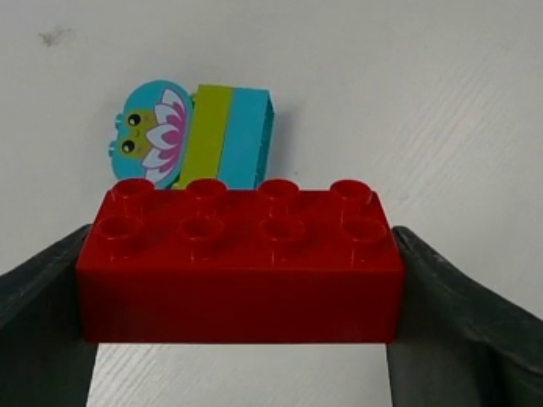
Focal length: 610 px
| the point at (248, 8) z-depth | 36.3 cm |
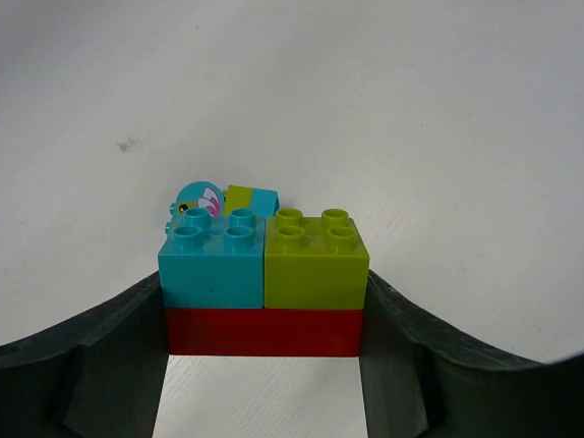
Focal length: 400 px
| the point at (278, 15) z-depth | 39.3 cm |
